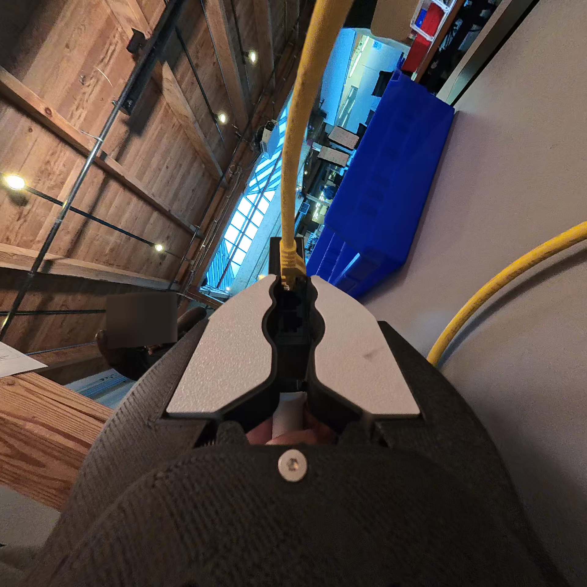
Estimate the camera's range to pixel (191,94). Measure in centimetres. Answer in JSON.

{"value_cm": 366.2}

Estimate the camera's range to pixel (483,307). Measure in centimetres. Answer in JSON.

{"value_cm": 13.5}

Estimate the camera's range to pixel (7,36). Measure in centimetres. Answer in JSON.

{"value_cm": 177.1}

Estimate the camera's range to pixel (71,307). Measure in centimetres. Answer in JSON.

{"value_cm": 329.2}

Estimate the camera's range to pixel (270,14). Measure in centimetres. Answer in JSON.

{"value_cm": 408.7}

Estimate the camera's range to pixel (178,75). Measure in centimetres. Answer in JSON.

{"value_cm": 331.2}

